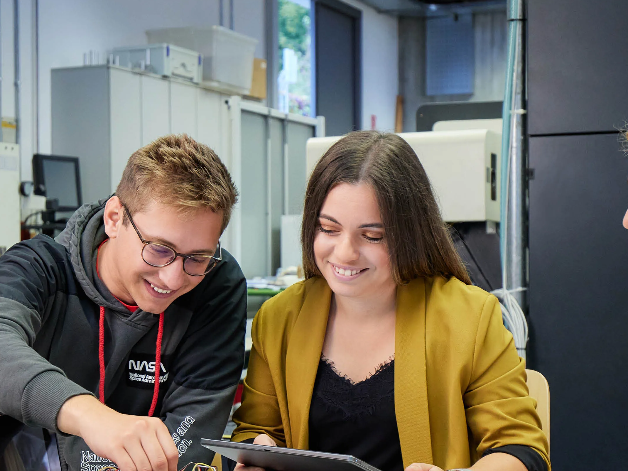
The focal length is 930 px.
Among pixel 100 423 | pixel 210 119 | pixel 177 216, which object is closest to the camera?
pixel 100 423

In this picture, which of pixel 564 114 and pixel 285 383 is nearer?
pixel 285 383

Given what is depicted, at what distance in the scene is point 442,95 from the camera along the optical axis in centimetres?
1207

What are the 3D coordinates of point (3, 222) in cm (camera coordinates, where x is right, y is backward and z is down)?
(-185, -555, -8)

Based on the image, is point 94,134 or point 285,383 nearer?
point 285,383

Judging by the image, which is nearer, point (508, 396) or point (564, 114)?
point (508, 396)

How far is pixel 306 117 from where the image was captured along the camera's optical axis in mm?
9062

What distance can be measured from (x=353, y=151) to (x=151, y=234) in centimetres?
42

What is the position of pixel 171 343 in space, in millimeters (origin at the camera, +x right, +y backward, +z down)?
(-283, -1843, 215)

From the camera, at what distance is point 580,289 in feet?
8.93

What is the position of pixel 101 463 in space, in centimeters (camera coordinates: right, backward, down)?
(-41, -175, 44)

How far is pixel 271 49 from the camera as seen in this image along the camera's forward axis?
927cm

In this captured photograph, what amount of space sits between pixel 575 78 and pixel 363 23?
8.79m

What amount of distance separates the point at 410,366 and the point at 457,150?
1.63m

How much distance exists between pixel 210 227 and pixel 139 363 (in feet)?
1.15

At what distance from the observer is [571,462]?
8.88 ft

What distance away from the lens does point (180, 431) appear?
176 cm

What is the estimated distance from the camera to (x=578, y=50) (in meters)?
2.72

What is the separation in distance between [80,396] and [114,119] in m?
5.14

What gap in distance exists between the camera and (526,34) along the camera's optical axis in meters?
2.89

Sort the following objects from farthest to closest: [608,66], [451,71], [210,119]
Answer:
1. [451,71]
2. [210,119]
3. [608,66]

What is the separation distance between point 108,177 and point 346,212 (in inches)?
191

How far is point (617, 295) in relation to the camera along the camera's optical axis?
2685 mm
